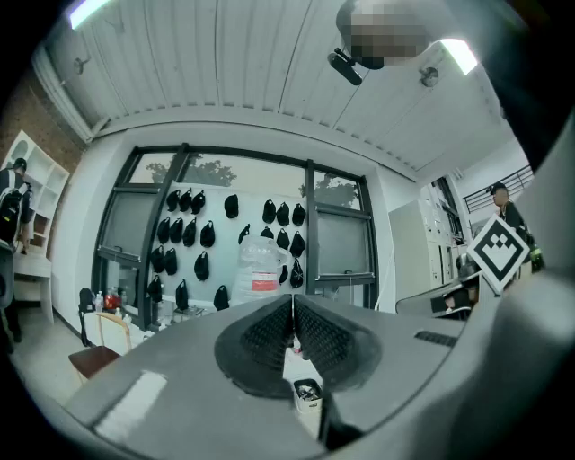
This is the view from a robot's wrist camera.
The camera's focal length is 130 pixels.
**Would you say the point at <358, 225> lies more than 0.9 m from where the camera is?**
yes

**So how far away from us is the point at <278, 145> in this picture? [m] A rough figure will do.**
around 1.5 m

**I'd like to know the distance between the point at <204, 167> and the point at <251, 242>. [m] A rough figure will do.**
around 1.4 m

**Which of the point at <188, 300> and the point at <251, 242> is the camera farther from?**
the point at <188, 300>

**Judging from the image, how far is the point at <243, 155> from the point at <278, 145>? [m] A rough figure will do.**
around 0.5 m

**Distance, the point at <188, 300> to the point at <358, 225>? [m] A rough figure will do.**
around 2.1 m

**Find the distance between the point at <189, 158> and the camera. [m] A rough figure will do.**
around 1.4 m

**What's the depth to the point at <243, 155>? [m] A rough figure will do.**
around 1.6 m

